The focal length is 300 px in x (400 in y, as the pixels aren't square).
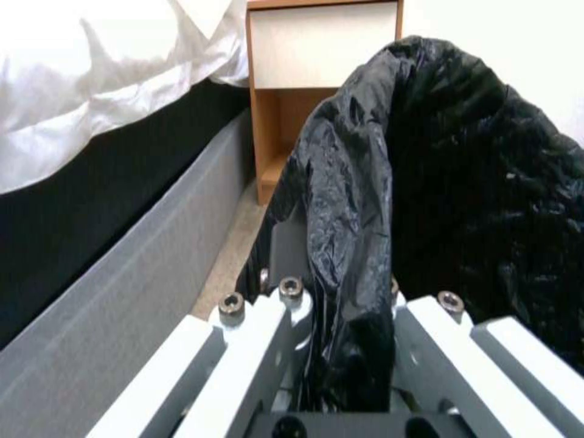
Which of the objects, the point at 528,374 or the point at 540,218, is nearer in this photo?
the point at 528,374

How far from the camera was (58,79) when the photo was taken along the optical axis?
0.954 feet

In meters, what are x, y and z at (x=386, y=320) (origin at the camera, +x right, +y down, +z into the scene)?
(0.028, 0.023, 0.088)

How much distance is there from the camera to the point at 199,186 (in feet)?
2.186

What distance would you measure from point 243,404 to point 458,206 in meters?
0.188

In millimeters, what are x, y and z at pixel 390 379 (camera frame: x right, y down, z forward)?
(31, 38, 92)

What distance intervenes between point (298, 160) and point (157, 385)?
84 millimetres

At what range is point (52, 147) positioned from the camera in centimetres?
29.6

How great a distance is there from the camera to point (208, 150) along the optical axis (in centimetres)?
76.4

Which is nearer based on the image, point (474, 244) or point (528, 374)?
point (528, 374)

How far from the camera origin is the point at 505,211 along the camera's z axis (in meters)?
0.194

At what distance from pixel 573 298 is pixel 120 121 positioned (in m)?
0.487

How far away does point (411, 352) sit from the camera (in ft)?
0.283

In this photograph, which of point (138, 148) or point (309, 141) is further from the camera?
point (138, 148)

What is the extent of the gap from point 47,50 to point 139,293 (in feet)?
0.954

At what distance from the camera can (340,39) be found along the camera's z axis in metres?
0.721

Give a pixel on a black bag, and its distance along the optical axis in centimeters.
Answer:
[463,183], 19.5 centimeters

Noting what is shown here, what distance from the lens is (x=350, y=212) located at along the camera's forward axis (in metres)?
0.107
